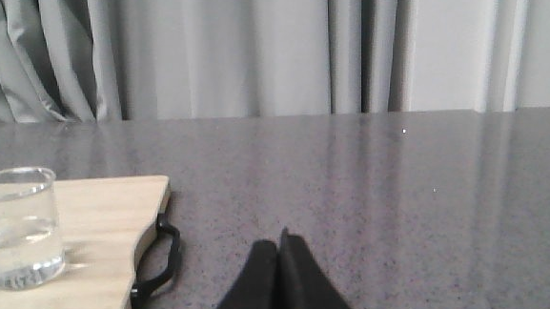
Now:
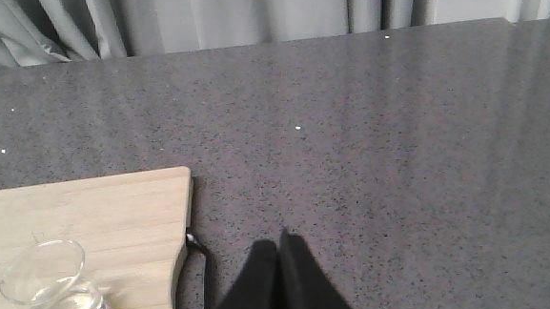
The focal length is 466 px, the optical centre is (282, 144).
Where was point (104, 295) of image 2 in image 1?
[65, 251]
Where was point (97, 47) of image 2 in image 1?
[95, 109]
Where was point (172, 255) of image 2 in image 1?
[140, 227]
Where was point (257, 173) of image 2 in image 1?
[236, 190]
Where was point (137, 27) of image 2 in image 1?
[136, 94]
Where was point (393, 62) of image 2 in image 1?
[371, 130]
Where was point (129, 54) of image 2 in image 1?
[124, 118]
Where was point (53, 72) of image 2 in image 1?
[48, 128]
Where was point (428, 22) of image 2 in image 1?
[404, 109]
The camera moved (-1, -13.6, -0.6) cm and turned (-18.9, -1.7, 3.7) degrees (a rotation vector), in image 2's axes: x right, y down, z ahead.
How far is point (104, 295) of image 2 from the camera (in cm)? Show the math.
In image 1: (65, 251)
Lens distortion: small
Without the rotation = (65, 251) rotated by (18.9, 1.7, -3.7) degrees = (89, 108)
Disparity in y = 108 - 295 = -187 px
Pixels from centre = 108 - 144 = -36 px
Depth = (focal length * move down - pixels from centre * move ahead) / disparity = (466 * (-13.6) - (-36) * (-0.6)) / (-187) = (-6337.6 - 21.6) / (-187) = -6359.2 / (-187) = 34.0 cm
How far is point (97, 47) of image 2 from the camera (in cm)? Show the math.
In image 1: (95, 109)
Lens distortion: small
Without the rotation = (95, 109) rotated by (18.9, 1.7, -3.7) degrees = (90, -41)
Disparity in y = -41 - 47 = -88 px
Pixels from centre = -41 - 144 = -185 px
Depth = (focal length * move down - pixels from centre * move ahead) / disparity = (466 * (-13.6) - (-185) * (-0.6)) / (-88) = (-6337.6 - 111) / (-88) = -6448.6 / (-88) = 73.3 cm
